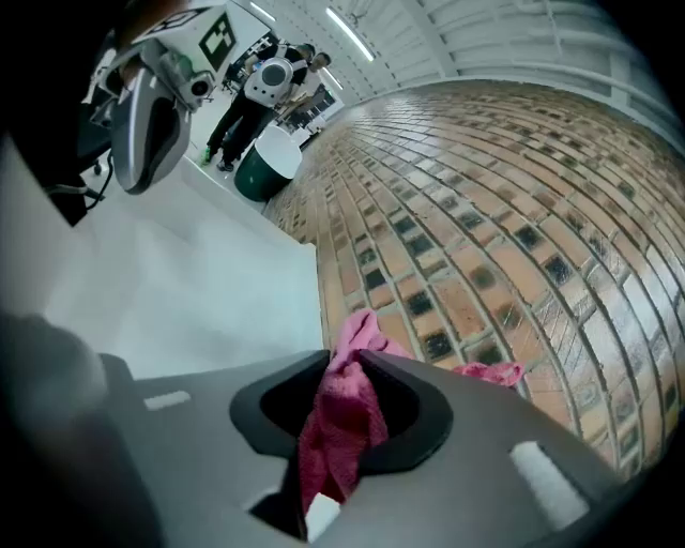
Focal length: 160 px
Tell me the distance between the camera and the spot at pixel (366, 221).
48.2 cm from the camera.
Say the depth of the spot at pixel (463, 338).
Close to 20.4 cm.
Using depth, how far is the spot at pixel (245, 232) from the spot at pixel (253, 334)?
They're about 27.0 cm apart.
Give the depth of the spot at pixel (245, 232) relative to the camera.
I'd estimate 40.0 cm.
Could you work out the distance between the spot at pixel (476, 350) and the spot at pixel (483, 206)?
It's about 28.8 cm.
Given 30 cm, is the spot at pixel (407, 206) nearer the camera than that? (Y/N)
N
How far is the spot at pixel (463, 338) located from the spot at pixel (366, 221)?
It comes to 39.7 cm.
